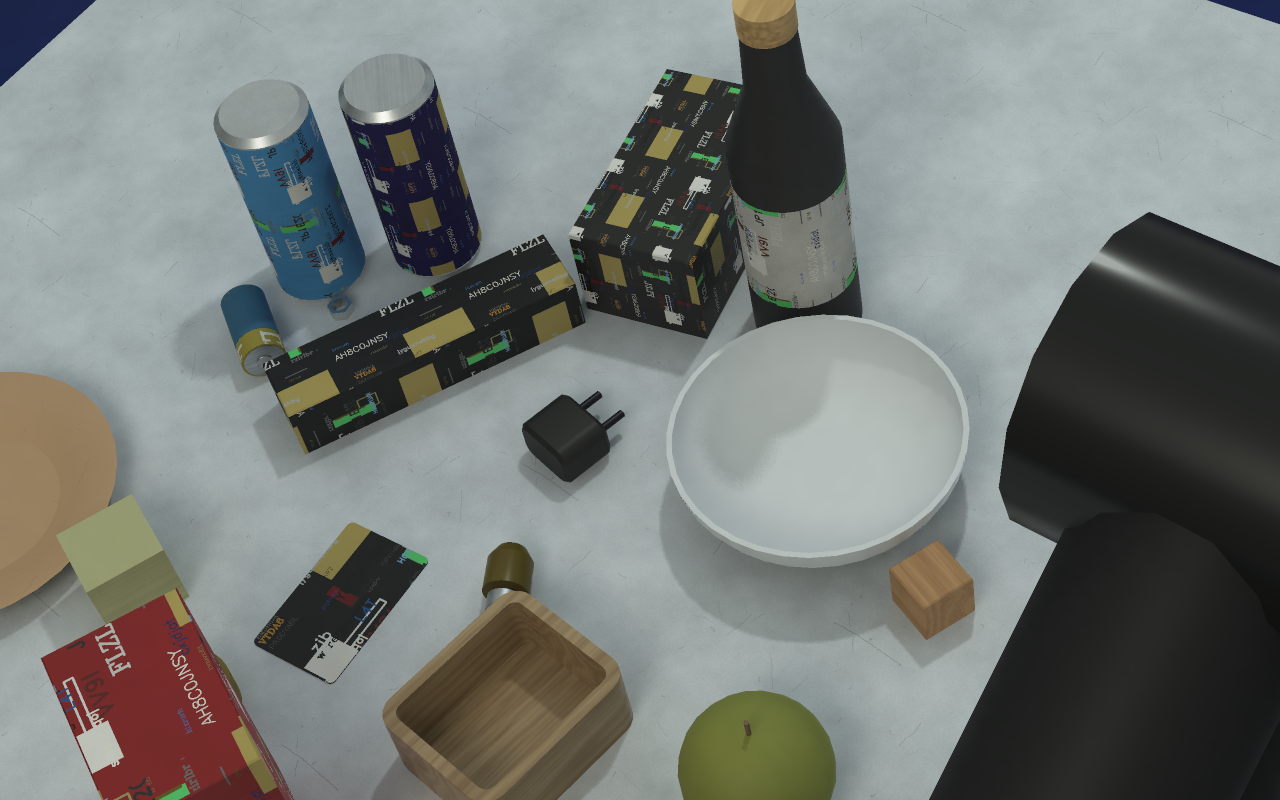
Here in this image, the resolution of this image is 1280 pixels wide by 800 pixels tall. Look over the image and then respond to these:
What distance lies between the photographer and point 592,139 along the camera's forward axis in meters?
1.357

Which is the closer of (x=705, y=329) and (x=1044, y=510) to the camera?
(x=1044, y=510)

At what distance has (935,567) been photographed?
1099 millimetres

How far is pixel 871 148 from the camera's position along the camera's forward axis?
4.324ft

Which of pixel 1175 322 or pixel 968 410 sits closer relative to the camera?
pixel 1175 322

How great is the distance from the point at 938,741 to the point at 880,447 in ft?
0.573

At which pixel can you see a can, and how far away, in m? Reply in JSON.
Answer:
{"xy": [411, 163], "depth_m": 1.230}

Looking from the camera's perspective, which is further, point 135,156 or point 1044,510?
point 135,156

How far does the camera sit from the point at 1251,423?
59.7 centimetres

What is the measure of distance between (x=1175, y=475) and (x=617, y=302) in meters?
0.671

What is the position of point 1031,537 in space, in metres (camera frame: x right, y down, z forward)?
(0.197, 0.069, 1.136)

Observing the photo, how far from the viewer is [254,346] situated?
4.136ft

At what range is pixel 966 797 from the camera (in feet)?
2.050

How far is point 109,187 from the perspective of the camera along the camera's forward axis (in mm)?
1395

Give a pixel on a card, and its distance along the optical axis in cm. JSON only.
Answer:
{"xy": [341, 602], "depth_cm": 117.5}

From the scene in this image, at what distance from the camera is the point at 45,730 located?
115.5 cm

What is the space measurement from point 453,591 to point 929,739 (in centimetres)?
26.1

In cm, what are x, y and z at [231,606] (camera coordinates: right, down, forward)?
(-21.5, 10.8, 118.5)

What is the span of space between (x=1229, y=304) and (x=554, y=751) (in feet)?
1.718
